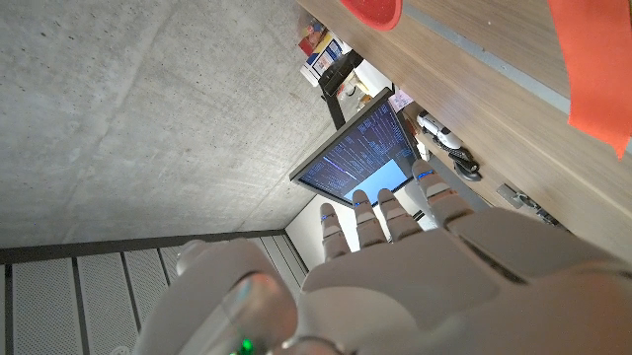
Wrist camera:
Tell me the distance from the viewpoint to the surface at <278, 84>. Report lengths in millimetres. About 1240 millimetres from the camera.
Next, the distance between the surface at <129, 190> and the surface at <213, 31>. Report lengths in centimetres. I get 84.6 centimetres.
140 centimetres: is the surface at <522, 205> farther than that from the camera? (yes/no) No
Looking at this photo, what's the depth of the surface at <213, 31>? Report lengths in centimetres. That's 87.6 centimetres.
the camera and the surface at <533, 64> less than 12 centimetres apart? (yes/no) No
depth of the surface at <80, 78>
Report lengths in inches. The depth is 28.9 inches.
